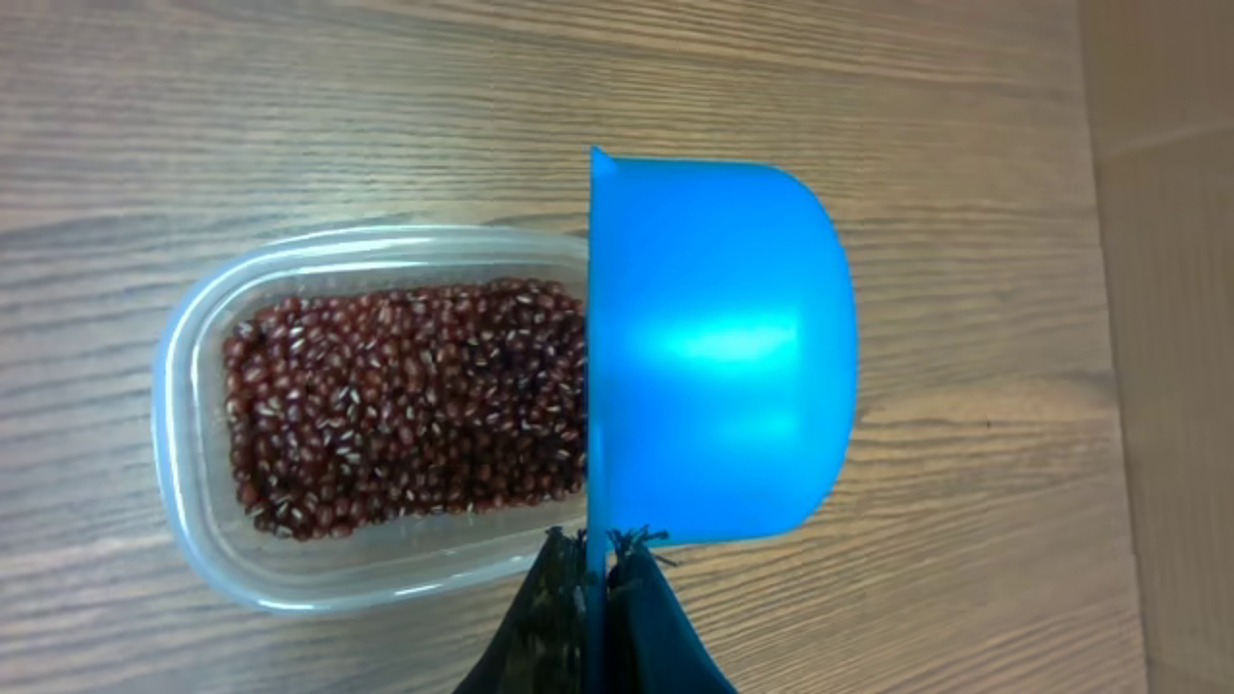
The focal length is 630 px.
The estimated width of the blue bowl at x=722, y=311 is 45 millimetres.
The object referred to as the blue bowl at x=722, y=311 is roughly 69 millimetres long.
